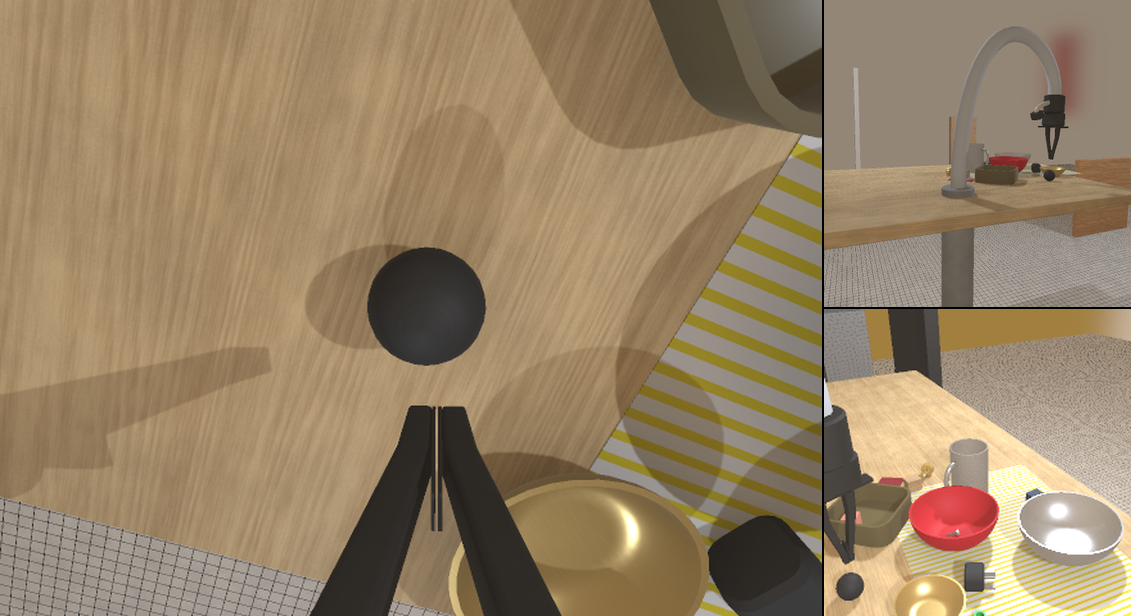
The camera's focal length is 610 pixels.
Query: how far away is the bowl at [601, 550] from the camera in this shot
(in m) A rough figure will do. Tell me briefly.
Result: Around 0.26 m.
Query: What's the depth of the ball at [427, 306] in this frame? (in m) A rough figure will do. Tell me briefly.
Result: Roughly 0.19 m.
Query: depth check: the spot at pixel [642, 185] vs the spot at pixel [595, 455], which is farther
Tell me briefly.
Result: That's the spot at pixel [595, 455].
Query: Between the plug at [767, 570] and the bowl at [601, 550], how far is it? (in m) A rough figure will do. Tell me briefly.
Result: Close to 0.06 m.
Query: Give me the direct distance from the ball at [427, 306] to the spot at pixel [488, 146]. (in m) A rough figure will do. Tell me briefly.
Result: They're about 0.06 m apart.
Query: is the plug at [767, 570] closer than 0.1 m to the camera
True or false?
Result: False
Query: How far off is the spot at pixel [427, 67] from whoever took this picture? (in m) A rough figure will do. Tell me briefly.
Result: The spot at pixel [427, 67] sits about 0.20 m away.
